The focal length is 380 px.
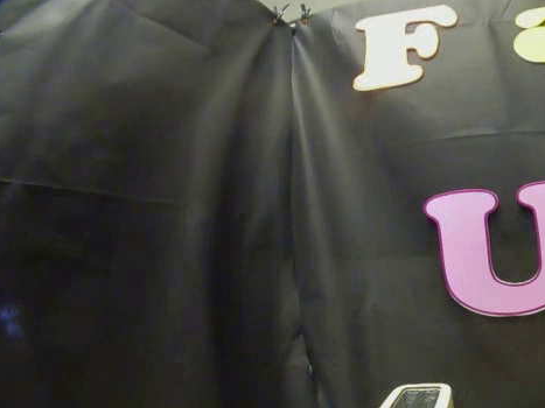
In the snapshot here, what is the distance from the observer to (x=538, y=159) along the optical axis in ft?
1.967

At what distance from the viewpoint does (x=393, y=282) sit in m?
0.744

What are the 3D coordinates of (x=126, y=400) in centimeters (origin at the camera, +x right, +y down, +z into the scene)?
(-25.1, 29.5, 46.5)

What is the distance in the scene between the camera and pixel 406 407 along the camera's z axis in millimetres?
522

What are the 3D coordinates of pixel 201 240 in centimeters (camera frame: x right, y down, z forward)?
(-13.3, 6.9, 68.1)

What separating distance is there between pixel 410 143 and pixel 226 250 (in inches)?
18.00

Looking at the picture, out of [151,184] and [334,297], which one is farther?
[334,297]

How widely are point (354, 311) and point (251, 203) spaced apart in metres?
0.356

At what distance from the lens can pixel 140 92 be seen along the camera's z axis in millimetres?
620

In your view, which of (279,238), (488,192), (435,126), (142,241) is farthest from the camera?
(279,238)

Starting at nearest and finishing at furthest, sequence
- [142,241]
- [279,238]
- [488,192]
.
[142,241], [488,192], [279,238]

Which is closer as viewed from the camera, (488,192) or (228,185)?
(488,192)

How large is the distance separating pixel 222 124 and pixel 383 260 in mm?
486

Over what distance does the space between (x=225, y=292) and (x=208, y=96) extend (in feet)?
1.475

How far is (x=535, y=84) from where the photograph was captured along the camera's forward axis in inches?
24.64

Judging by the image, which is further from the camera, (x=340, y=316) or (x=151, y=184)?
(x=340, y=316)

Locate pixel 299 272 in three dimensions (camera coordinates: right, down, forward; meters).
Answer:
(0.062, 0.182, 0.875)

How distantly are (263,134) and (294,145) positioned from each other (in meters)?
0.101

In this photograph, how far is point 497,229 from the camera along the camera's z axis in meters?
0.630

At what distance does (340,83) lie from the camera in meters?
0.923

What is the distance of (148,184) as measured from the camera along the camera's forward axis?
24.19 inches

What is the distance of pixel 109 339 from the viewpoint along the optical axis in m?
0.486

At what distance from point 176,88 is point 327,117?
1.311ft
